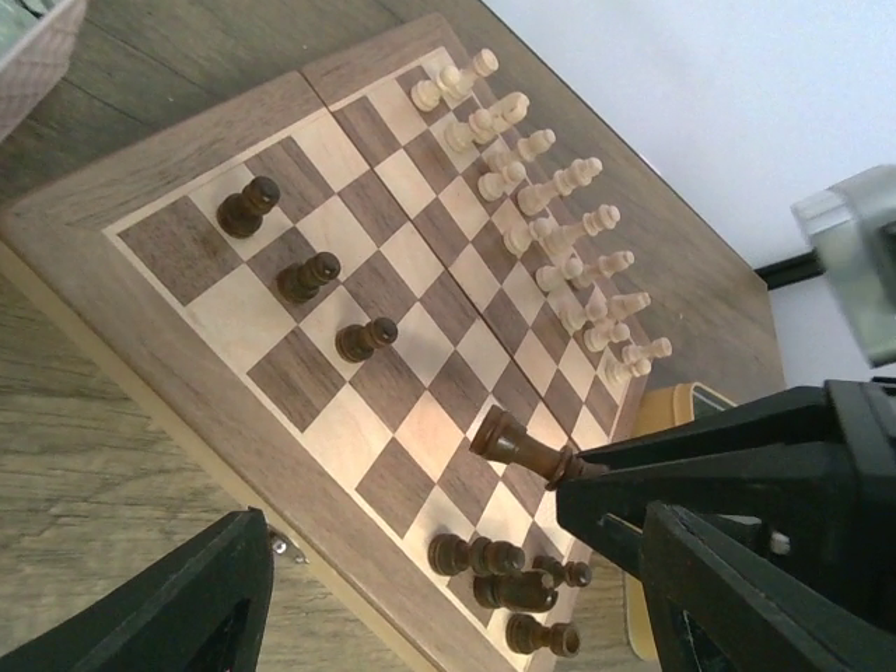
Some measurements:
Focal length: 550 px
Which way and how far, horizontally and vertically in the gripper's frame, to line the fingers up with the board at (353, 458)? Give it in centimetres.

4.0 centimetres left; 6.2 centimetres down.

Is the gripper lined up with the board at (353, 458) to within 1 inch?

No.

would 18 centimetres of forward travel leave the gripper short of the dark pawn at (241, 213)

No.

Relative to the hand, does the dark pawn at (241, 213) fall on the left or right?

Left.

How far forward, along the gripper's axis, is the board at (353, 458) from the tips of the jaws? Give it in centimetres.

Approx. 10.6 centimetres.

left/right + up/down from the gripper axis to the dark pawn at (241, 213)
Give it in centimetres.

7.7 centimetres left; 3.1 centimetres up.

